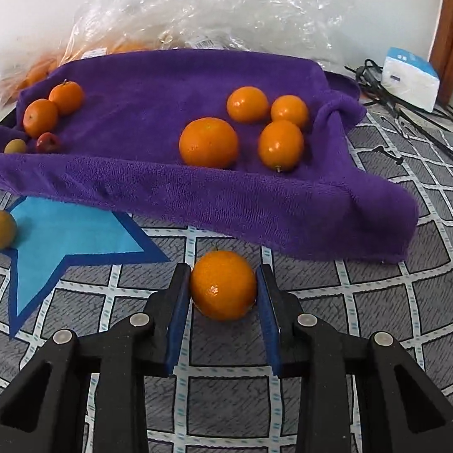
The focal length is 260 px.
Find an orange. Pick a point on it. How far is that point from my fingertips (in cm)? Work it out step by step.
Where the fingertips would meet: at (225, 277), depth ≈ 12.9 cm
Orange: at (223, 288), depth ≈ 9.9 cm
Forward = object depth − fingertip depth = 9.9 − 12.9 = -3.0 cm
Right of the fingertips ≈ -0.1 cm
Down from the fingertips ≈ -0.4 cm
Straight-line distance = √(forward² + right² + down²) = √((-3.0)² + (-0.1)² + (-0.4)²) = 3.0 cm
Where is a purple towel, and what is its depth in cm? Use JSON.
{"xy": [325, 210], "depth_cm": 12.1}
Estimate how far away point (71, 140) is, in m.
0.199
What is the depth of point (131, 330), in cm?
7.0
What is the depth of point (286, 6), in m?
0.264
